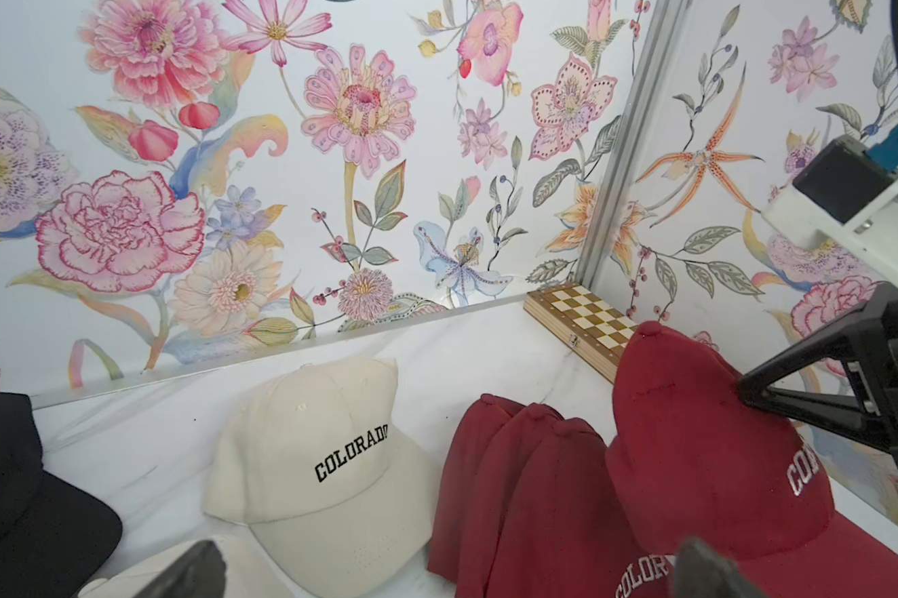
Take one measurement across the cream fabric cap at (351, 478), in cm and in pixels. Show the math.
True size ≈ 20.4 cm
Opposite edges: (249, 398), (428, 538)
Size in pixels = sqrt((428 - 249)^2 + (538 - 398)^2) = 227 px
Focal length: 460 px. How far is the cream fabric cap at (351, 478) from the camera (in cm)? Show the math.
Depth = focal length * true size / size in pixels = 460 * 20.4 / 227 = 41.3 cm
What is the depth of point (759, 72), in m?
0.641
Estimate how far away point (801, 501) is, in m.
0.258
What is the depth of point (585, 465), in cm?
37.7
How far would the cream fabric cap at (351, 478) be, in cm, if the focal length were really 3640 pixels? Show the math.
Depth = focal length * true size / size in pixels = 3640 * 20.4 / 227 = 327.1 cm
